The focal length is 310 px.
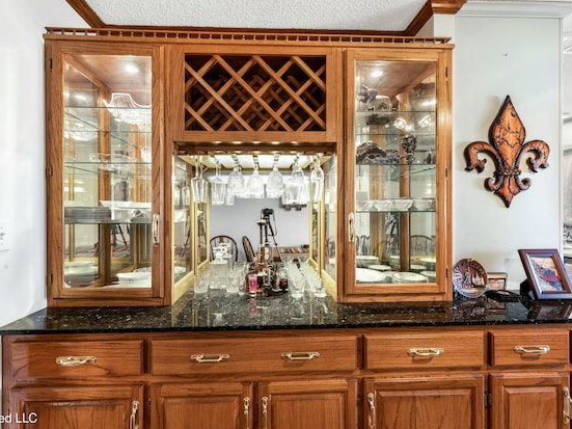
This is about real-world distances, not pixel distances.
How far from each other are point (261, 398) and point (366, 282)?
29.5 inches

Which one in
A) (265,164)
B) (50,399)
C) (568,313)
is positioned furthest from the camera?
(265,164)

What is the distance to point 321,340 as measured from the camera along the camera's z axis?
128 cm

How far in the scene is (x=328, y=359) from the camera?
1.28 meters

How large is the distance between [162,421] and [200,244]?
1179 mm

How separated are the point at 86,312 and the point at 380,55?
188 cm

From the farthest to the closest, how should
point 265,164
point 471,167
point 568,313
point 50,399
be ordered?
point 265,164 > point 471,167 > point 568,313 > point 50,399

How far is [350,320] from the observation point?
4.38ft

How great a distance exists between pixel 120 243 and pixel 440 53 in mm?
1925

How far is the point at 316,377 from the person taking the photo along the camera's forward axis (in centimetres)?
128

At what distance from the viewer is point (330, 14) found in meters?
1.76

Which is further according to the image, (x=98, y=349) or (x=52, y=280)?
(x=52, y=280)

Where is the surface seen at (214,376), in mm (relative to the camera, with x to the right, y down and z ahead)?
(-290, 654, 1247)

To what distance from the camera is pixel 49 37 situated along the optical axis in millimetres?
1440

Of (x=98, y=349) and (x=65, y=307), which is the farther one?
(x=65, y=307)

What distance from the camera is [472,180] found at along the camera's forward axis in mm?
1822

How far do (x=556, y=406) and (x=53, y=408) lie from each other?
2055mm

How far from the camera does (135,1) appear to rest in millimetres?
1637

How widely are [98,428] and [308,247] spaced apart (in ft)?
5.57

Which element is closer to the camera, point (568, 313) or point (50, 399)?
point (50, 399)

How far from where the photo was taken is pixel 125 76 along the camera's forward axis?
1.61 meters

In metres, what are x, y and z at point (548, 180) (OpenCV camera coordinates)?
(1.52, -0.20, 1.84)

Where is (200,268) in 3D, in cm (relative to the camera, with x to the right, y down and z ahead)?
(-60, 38, 216)
